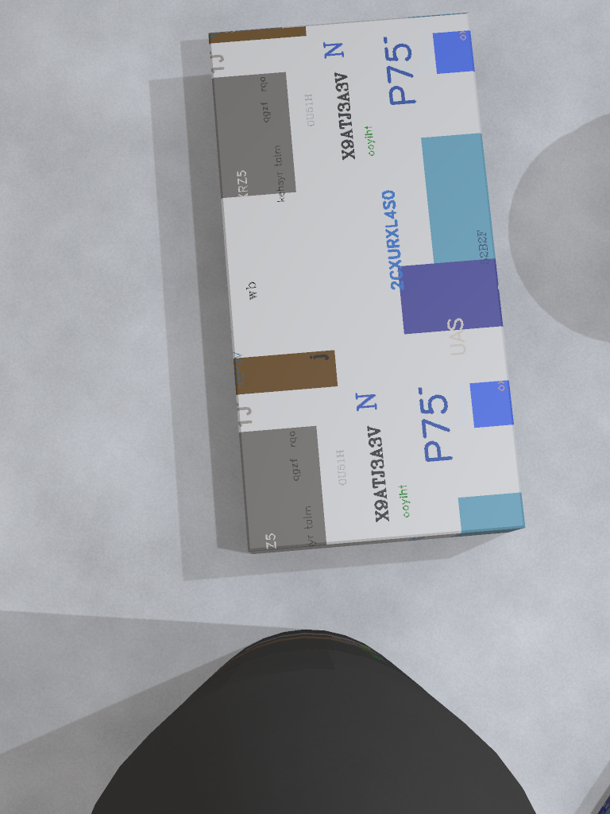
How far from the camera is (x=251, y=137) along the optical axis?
440mm

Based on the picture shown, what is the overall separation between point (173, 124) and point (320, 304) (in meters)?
0.106

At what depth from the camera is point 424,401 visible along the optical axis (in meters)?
0.426

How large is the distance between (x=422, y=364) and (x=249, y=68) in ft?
0.413

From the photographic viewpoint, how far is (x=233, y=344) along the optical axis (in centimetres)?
42.9

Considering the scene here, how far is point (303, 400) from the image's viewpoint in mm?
426

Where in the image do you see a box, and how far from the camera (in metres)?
(362, 285), 0.432 metres

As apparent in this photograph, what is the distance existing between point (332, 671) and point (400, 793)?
0.109ft

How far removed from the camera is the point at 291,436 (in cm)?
42.4

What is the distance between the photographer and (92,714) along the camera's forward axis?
0.446 meters

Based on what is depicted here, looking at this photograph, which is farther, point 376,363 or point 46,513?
point 46,513

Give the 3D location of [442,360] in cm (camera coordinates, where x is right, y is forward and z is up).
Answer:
(4.8, 42.8, 1.6)

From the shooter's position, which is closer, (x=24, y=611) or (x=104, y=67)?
(x=24, y=611)

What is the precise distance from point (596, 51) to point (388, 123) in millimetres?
103

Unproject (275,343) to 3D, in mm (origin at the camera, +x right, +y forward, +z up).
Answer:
(-10, 429, 22)

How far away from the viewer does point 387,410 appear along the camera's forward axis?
42.6 cm

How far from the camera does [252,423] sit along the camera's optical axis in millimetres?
425
